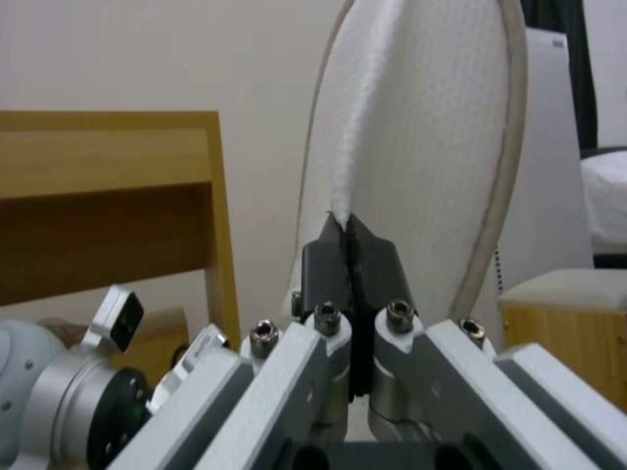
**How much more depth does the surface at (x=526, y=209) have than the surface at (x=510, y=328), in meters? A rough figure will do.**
0.3 meters

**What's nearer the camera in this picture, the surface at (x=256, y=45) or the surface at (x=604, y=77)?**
the surface at (x=256, y=45)

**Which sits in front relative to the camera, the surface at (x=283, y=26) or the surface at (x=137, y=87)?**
the surface at (x=137, y=87)

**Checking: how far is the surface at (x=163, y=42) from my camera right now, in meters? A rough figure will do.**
1.3 meters

